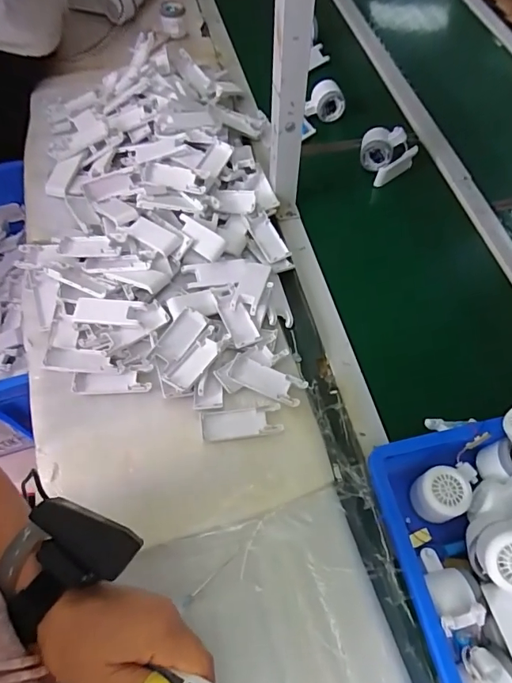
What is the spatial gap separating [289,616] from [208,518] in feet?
0.46

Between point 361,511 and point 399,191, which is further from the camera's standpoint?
point 399,191

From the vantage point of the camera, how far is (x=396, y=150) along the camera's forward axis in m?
0.85

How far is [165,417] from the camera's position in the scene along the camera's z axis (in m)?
0.58

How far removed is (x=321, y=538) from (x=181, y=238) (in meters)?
0.47

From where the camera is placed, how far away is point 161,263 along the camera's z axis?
68.3 centimetres

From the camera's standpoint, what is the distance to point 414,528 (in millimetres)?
509

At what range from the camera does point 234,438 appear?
1.855 feet

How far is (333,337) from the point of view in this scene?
0.67 m

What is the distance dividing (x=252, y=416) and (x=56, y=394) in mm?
262

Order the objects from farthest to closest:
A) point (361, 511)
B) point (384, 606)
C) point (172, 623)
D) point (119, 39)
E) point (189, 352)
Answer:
point (119, 39) → point (189, 352) → point (361, 511) → point (384, 606) → point (172, 623)

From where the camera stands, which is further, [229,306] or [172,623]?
[229,306]

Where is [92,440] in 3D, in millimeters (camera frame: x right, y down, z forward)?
(-210, 130, 575)

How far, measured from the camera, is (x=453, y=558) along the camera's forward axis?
48.6 centimetres

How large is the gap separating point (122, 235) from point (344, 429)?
428 millimetres

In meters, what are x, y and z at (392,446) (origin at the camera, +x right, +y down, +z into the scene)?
(0.155, 0.122, 0.499)

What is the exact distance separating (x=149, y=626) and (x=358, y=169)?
2.713ft

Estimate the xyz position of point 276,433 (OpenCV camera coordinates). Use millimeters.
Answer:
(26, 120, 564)

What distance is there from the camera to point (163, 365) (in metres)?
0.60

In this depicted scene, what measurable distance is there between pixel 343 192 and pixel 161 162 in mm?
340

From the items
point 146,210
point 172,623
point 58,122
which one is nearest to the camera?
point 172,623

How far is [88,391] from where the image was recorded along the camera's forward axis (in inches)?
23.80

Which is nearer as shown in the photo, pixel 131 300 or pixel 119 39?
pixel 131 300
